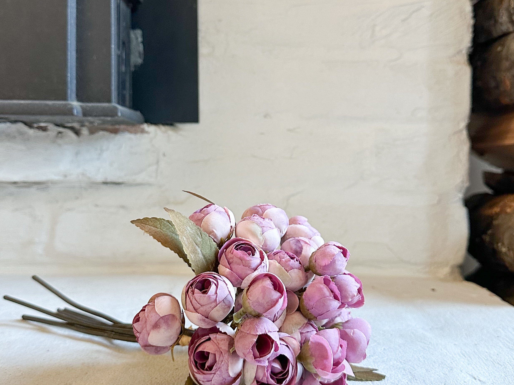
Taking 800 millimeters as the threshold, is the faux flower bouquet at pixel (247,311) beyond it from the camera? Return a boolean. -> False
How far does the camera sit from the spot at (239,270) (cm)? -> 49.3 centimeters.
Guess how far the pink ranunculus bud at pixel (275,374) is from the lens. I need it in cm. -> 48.7 centimeters.
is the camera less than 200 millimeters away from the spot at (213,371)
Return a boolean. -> False
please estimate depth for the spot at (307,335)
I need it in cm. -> 50.1 centimeters.
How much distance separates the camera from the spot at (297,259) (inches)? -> 20.5 inches.
